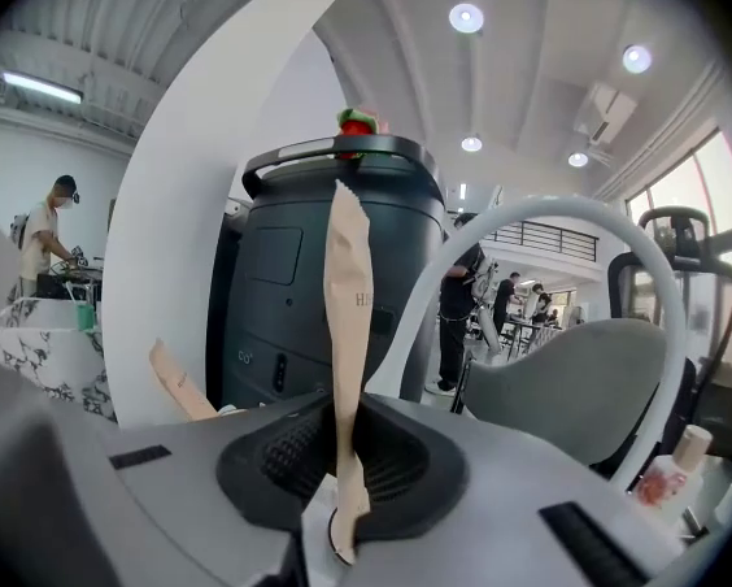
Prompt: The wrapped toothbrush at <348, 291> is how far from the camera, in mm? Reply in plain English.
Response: The camera is 94 mm from the wrapped toothbrush at <348, 291>.

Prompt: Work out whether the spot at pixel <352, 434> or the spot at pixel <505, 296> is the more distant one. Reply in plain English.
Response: The spot at pixel <505, 296>, it's more distant.

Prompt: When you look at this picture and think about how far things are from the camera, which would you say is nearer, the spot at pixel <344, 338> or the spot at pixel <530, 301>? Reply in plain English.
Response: The spot at pixel <344, 338> is closer.

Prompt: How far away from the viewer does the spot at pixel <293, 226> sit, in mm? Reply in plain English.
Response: Roughly 382 mm from the viewpoint.

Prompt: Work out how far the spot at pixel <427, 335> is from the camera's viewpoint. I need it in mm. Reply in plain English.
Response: 369 mm from the camera.

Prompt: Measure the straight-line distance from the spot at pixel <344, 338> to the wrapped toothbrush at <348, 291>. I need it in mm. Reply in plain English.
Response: Just about 23 mm.

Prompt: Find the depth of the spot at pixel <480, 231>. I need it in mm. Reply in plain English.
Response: 119 mm from the camera.

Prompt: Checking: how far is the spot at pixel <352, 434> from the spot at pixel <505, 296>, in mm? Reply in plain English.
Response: Around 4434 mm, point to point.

